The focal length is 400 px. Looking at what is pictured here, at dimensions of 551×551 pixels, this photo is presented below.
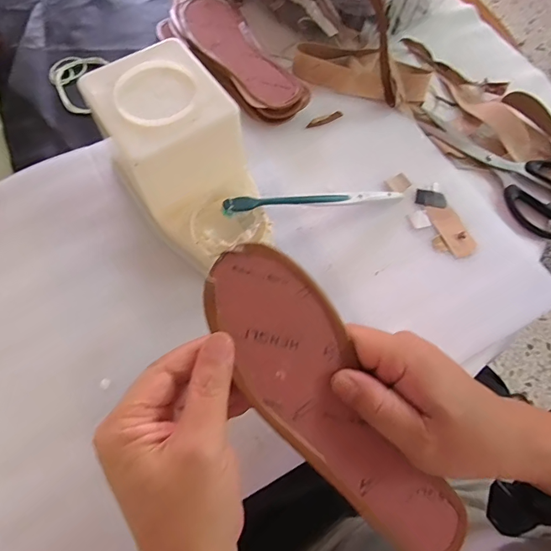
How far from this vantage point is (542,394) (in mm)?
1040

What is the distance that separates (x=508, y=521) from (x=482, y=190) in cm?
29.7

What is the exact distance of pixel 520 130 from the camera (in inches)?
17.88

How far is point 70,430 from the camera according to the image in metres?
0.327

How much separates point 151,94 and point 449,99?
36.1cm

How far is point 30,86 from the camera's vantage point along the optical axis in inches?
18.40

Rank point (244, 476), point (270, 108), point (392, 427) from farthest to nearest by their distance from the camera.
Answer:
point (270, 108), point (244, 476), point (392, 427)

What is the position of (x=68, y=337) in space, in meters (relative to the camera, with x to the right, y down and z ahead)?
(-0.181, 0.053, 0.356)

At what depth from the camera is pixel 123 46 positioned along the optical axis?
1.678ft

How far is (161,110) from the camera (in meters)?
0.306

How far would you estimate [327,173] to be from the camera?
425 mm

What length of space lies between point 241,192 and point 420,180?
196 millimetres

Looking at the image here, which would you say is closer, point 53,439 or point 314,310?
point 314,310

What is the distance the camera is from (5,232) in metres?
0.393

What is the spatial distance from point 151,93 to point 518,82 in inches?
19.30

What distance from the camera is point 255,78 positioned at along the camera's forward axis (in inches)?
17.17

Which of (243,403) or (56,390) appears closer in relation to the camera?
(243,403)

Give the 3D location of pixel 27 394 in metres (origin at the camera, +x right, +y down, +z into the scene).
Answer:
(-0.202, 0.096, 0.337)

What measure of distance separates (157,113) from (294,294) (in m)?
0.181

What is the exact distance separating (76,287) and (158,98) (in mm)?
191

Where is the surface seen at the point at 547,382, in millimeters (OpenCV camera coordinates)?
(675, 260, 1050)

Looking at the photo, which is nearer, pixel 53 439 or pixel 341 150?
pixel 53 439

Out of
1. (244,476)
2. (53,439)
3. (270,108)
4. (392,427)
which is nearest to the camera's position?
(392,427)
